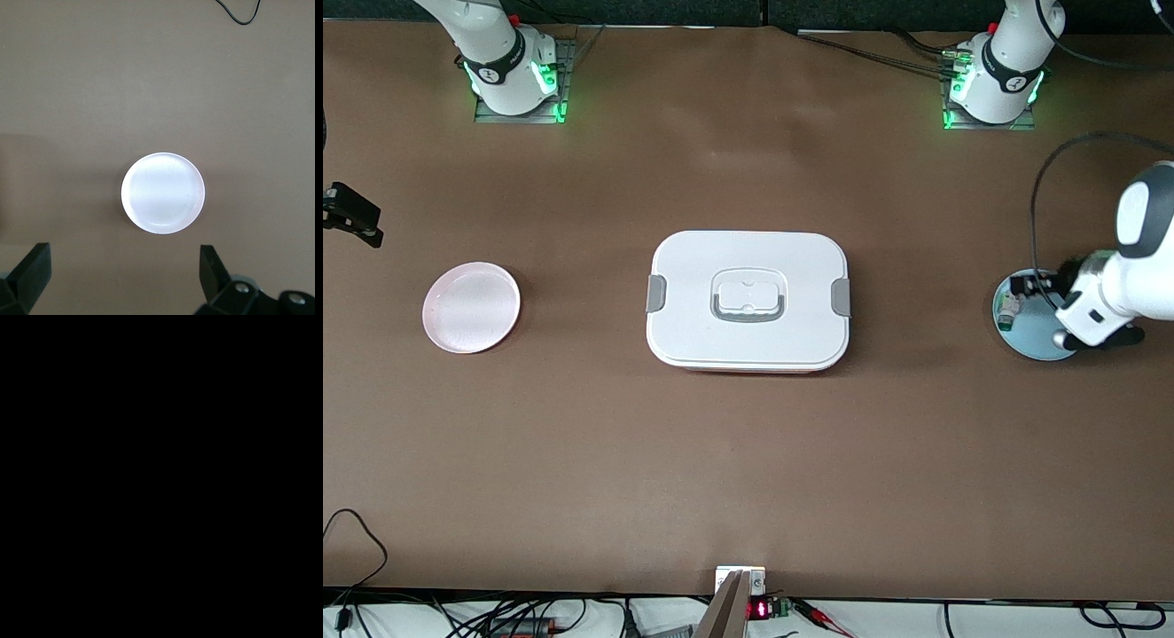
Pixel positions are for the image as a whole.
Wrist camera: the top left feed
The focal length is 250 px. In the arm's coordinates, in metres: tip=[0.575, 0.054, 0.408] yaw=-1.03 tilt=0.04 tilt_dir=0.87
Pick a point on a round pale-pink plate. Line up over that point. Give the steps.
Round pale-pink plate: pixel (162, 192)
Going straight down, the gripper lands at: (140, 170)
Gap right in the picture: about 0.049 m
Gap up in the picture: about -0.053 m
Picture right, in the arm's axes = (cos(yaw), sin(yaw)) = (cos(-1.03), sin(-1.03)) = (0.515, -0.857)
Picture up, in the arm's axes = (-sin(yaw), cos(yaw)) = (0.857, 0.515)
Move = gap right * picture right + gap up * picture up = 0.049 * (0.515, -0.857) + (-0.053) * (0.857, 0.515) = (-0.020, -0.069) m
Goal = tip + move = (0.575, 0.054) + (-0.020, -0.069) = (0.555, -0.015) m
Length of the move = sqrt((-0.020)^2 + (-0.069)^2) = 0.072 m
Lined up before moving (within 0.02 m)? 0.072 >= 0.02, so no
